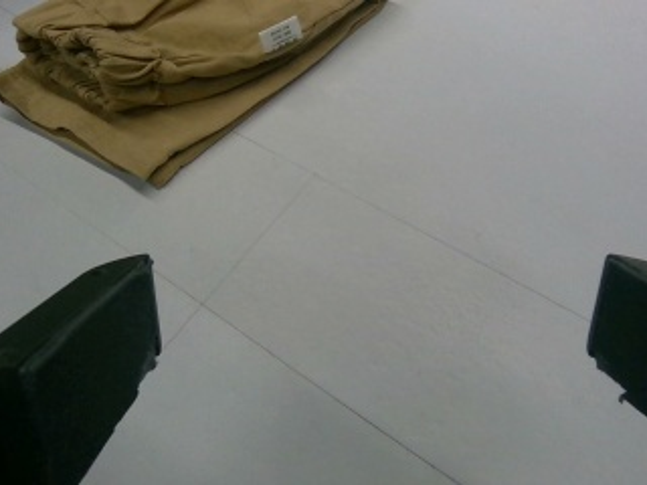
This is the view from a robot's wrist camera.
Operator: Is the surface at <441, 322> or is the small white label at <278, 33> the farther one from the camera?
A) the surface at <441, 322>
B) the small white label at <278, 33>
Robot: B
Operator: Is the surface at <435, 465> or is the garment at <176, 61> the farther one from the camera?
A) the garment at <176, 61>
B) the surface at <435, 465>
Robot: A
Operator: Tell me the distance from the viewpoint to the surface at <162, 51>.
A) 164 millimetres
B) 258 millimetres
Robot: B
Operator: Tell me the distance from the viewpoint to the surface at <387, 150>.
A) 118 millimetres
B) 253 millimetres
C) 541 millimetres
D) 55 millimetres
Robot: B
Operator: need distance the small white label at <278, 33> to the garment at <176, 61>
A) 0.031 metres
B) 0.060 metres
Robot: B
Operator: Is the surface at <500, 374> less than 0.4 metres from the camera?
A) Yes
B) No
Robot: A
